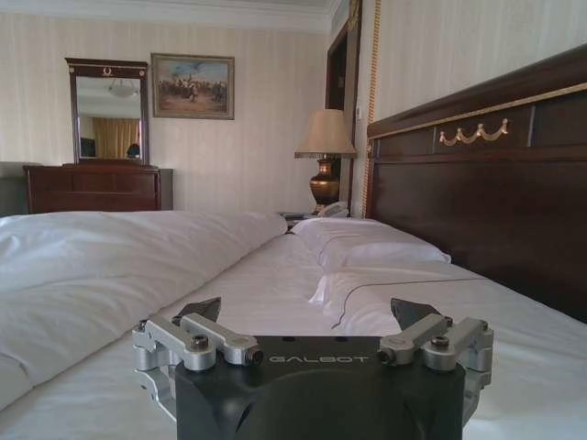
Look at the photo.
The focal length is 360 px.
- What's the range from the camera to point <225, 267>?
- 1.18 m
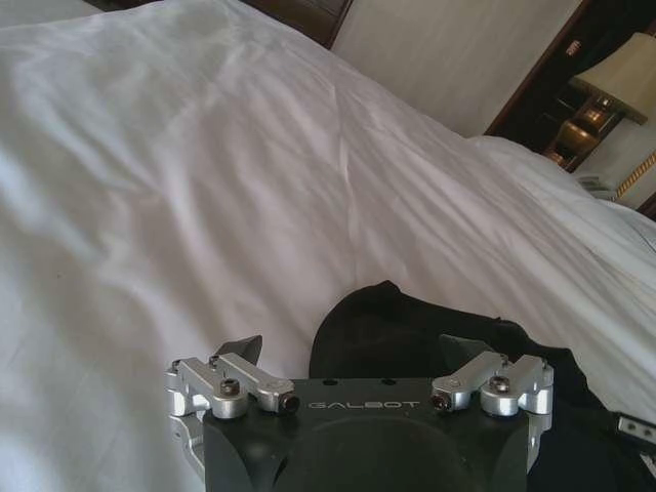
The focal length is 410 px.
- What's the range from the camera to point <78, 72>?
- 0.40 m
